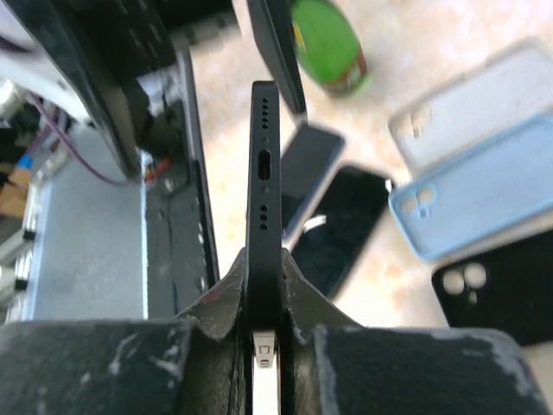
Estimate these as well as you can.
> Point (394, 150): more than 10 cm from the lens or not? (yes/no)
yes
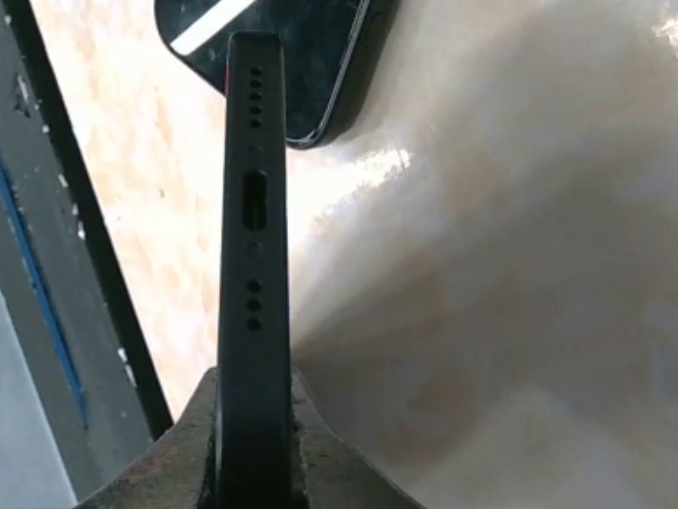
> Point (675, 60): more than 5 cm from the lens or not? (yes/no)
yes
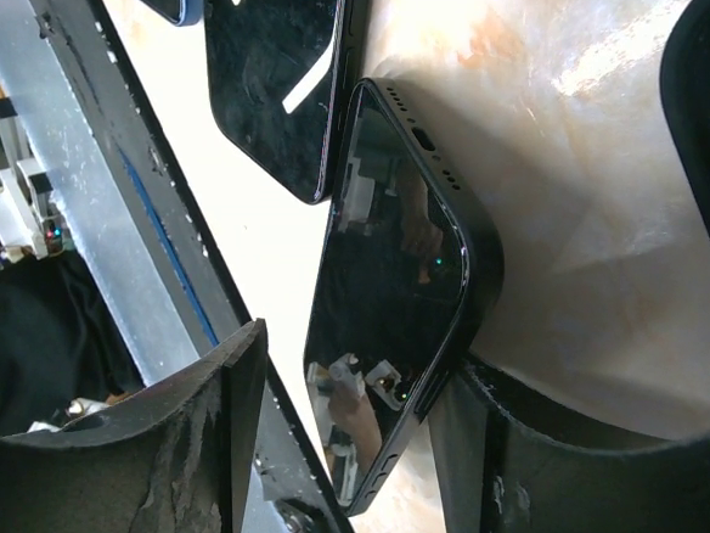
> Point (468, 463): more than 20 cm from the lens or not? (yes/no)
no
